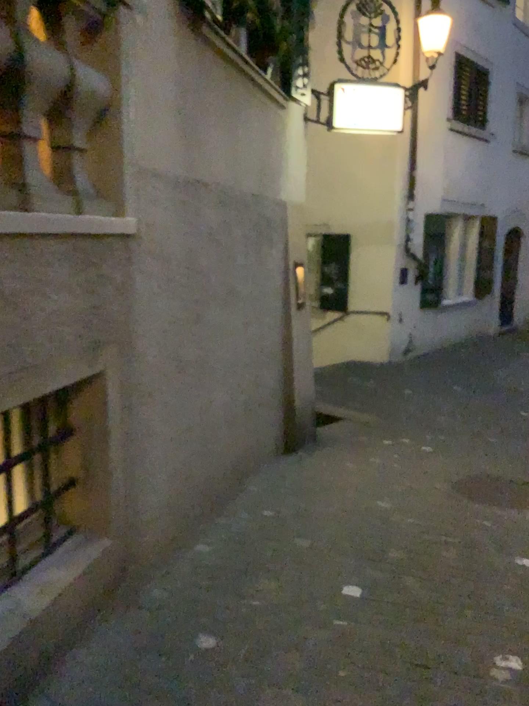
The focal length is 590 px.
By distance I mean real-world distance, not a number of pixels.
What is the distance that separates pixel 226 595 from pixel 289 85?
395 cm

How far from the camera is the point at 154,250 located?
2604 millimetres

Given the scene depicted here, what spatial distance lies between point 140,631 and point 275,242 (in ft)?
10.6

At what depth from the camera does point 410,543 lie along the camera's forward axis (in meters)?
3.33

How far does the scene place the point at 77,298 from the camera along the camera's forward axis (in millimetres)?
2021

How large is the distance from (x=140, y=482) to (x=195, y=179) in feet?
5.06

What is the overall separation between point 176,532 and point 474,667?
1.52 metres

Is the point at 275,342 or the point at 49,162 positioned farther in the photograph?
the point at 275,342

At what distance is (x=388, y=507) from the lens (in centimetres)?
390

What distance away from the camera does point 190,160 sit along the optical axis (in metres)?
2.96

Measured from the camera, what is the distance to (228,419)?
389 cm

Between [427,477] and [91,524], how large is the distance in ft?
10.0

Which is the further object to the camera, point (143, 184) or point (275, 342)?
point (275, 342)

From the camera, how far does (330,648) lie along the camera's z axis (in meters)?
2.27

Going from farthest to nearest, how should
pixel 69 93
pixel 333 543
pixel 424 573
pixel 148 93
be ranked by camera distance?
pixel 333 543, pixel 424 573, pixel 148 93, pixel 69 93

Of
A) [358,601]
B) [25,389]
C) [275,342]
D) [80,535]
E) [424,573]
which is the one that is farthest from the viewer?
[275,342]

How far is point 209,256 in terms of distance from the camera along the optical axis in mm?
3320

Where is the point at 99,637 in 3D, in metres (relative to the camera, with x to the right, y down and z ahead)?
(-0.62, 1.11, 2.24)

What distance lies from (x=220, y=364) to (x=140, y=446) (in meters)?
1.15

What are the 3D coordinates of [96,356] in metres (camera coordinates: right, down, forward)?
(-0.62, 0.04, 2.17)

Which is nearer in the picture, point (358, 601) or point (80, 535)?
point (80, 535)

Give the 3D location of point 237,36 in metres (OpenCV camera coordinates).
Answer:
(-0.15, -1.78, 3.38)

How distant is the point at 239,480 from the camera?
4.23m
